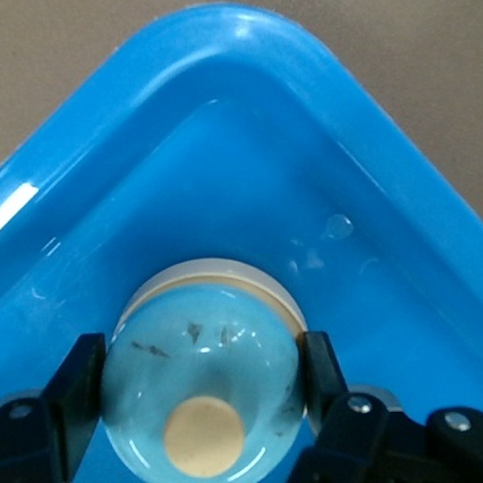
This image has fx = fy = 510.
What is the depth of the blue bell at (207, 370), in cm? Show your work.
Real size ≈ 5.3 cm
Edges: (103, 370), (301, 370)
Apparent size = 301 - 103 = 198 px
Depth = focal length · real size / apparent size = 510 · 5.3 / 198 = 13.7 cm
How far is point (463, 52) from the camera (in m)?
0.159
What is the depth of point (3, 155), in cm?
16.3
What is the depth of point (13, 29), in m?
0.158
